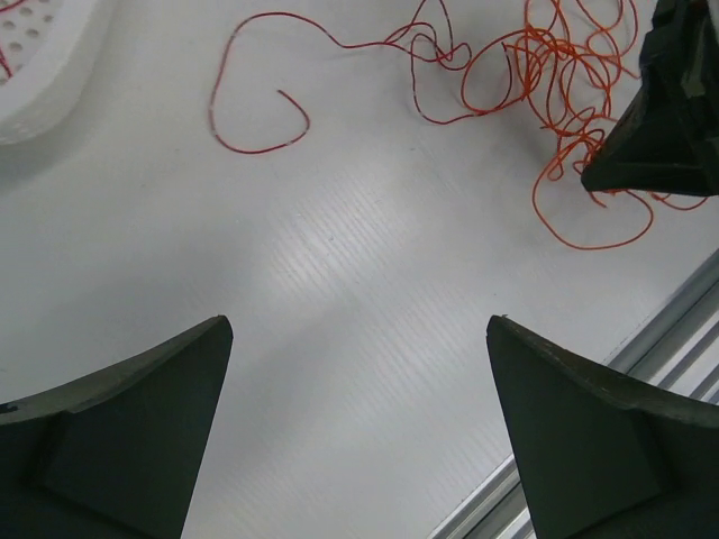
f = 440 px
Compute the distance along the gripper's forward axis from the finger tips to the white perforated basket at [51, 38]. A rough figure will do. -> The white perforated basket at [51, 38] is 11 centimetres ahead.
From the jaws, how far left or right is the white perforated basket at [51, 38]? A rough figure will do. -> Best guess: 13 centimetres to the left.
